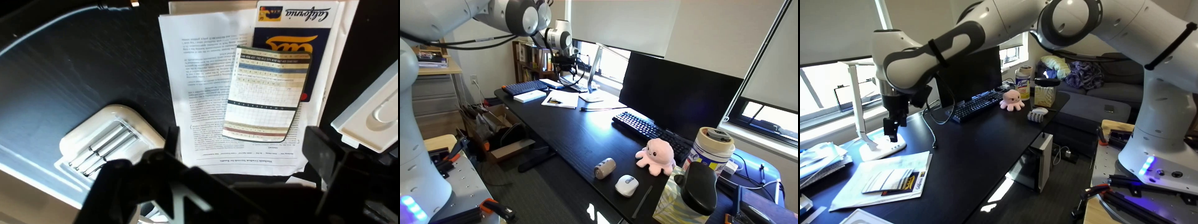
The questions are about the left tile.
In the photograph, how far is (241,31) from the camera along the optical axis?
0.284 metres

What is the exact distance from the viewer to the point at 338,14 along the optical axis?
10.46 inches

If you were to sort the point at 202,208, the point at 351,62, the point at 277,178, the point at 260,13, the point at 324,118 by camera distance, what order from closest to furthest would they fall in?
the point at 202,208 < the point at 260,13 < the point at 351,62 < the point at 324,118 < the point at 277,178

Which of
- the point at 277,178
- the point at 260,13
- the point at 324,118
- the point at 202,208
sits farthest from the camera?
the point at 277,178

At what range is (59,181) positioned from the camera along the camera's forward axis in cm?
47.0

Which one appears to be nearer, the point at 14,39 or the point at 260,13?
the point at 260,13

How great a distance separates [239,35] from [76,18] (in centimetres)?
20.6

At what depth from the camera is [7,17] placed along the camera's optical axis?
0.291 meters

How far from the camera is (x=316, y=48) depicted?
28.8 cm

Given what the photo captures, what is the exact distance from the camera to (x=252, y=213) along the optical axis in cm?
7.2

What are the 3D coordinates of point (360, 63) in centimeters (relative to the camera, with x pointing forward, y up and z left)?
(29.7, 6.4, -20.7)

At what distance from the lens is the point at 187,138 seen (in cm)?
38.0

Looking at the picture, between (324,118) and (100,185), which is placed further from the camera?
(324,118)

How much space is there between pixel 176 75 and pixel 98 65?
11.0 cm

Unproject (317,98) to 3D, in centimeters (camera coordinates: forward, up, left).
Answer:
(32.6, 2.0, -16.7)

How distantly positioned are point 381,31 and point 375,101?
9.5 centimetres

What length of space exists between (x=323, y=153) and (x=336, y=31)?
0.208 meters

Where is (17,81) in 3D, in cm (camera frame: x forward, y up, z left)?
(34.4, 4.7, 27.5)

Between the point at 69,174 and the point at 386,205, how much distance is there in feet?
1.634

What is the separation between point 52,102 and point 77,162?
10.6 centimetres

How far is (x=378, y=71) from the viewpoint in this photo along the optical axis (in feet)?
0.992

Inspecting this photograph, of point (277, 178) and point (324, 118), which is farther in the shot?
point (277, 178)

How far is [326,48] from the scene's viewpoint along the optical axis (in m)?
0.287
